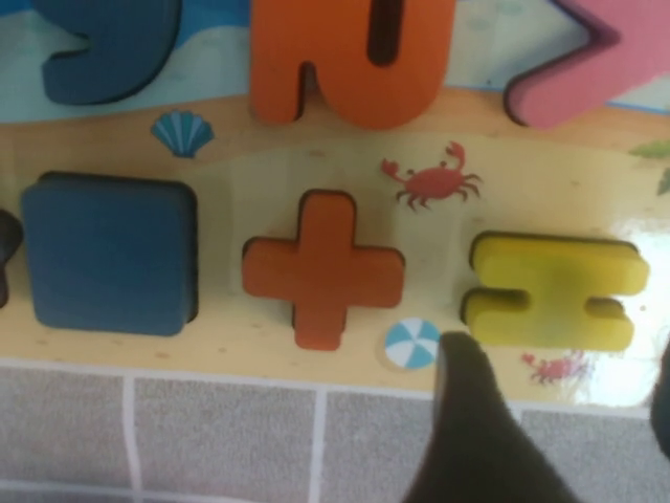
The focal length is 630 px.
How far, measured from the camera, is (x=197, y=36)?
12.4 cm

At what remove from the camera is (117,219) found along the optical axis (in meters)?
0.131

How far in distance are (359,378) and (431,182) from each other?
0.169 feet

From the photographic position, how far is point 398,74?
4.68 inches

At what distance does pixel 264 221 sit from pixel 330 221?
1.6cm

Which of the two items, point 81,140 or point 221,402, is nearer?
point 81,140

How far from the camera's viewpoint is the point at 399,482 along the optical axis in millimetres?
167

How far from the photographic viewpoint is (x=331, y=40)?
4.61 inches

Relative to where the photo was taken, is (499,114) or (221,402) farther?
(221,402)

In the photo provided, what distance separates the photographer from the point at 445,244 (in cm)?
13.8

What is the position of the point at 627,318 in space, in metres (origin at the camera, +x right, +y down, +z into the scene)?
(0.065, 0.013, 0.137)

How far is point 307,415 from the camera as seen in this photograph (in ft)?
0.529

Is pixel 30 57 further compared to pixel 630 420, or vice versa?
pixel 630 420

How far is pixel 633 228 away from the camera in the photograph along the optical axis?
13.5 cm

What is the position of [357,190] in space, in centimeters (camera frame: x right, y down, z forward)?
(0.7, -1.5, 13.4)

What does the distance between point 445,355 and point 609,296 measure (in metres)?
0.057

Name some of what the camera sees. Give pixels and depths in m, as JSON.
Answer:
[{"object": "board", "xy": [240, 347], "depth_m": 0.151}]
